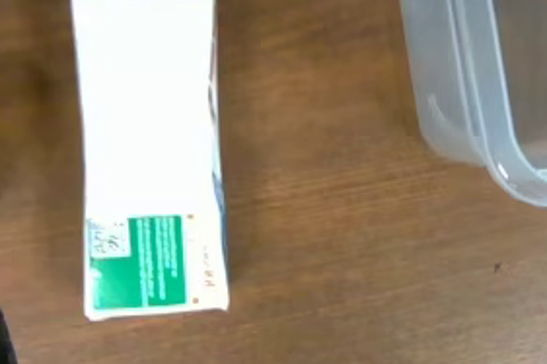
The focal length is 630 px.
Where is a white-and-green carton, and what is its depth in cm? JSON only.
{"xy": [143, 24], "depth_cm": 22.8}
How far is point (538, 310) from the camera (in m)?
0.28
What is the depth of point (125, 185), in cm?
22.4
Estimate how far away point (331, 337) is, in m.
0.26
